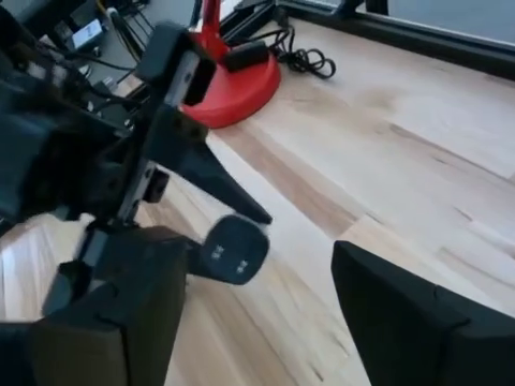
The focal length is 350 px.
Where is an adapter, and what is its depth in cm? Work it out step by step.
Position in the image: (233, 249)
Endpoints: (219, 280), (250, 220)
Size in pixels = √((250 - 219)² + (280 - 220)²) = 68 px
Physical size ≈ 3.4 cm
Depth = focal length × physical size / size in pixels = 350 × 3.4 / 68 = 17.5 cm
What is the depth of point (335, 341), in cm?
26.1
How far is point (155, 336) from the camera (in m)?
0.076
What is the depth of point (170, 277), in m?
0.084
